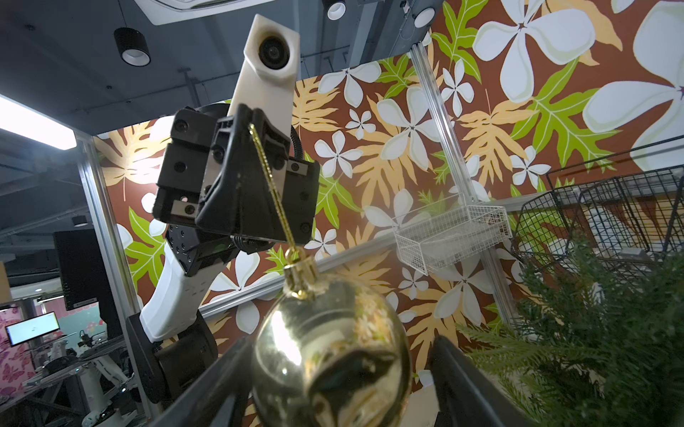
(1) Where along the depth axis is point [82, 300], counting from the camera?
(a) 551 cm
(b) 71 cm
(c) 141 cm
(d) 278 cm
Solution: b
(2) How far from the camera would you say point [388, 101] is?
(a) 129 cm
(b) 79 cm
(c) 209 cm
Solution: b
(3) Guess how far point [610, 293] is from the lens.
(a) 14 cm
(b) 21 cm
(c) 32 cm
(d) 48 cm
Solution: b
(4) Which is further off, point [399, 245] or point [283, 178]?
(a) point [283, 178]
(b) point [399, 245]
Solution: b
